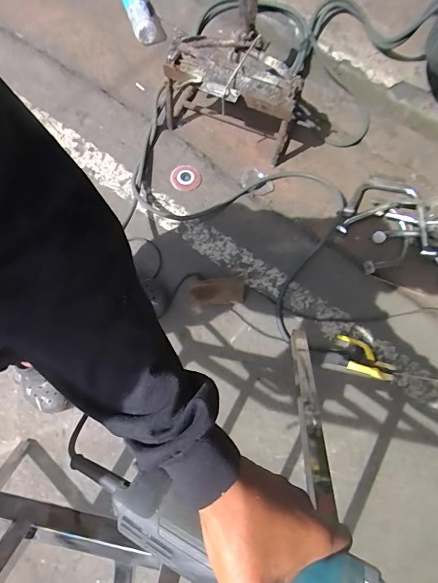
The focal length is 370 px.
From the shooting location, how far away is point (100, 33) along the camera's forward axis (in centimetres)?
135.7

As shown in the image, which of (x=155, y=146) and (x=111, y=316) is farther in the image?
(x=155, y=146)

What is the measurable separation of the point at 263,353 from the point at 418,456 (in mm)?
464

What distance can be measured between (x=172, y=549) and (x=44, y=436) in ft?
2.830

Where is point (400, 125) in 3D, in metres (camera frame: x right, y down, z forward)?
(0.553, -0.507, 1.122)

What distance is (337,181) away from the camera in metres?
1.171

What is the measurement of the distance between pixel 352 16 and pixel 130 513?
1.326 metres

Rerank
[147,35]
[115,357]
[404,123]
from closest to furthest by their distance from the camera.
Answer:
1. [115,357]
2. [404,123]
3. [147,35]

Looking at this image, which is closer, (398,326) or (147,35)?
(398,326)

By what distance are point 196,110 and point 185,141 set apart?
0.394 feet

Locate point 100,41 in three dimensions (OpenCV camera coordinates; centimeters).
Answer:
(-43.6, -91.9, 134.6)

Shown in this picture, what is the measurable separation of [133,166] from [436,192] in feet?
3.172

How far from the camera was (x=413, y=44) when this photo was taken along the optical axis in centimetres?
101.0

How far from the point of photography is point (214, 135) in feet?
4.144

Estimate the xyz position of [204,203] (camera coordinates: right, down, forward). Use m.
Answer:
(-0.047, -0.280, 1.161)

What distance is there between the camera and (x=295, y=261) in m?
1.080

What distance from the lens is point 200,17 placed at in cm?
116.6

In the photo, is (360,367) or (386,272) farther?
(386,272)

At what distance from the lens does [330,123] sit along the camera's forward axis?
122.0 centimetres

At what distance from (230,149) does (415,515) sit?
1188 mm

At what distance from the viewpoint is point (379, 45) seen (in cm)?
101.7

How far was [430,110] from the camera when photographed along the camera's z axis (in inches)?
41.27

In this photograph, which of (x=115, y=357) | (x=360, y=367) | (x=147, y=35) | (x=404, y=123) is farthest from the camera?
(x=147, y=35)
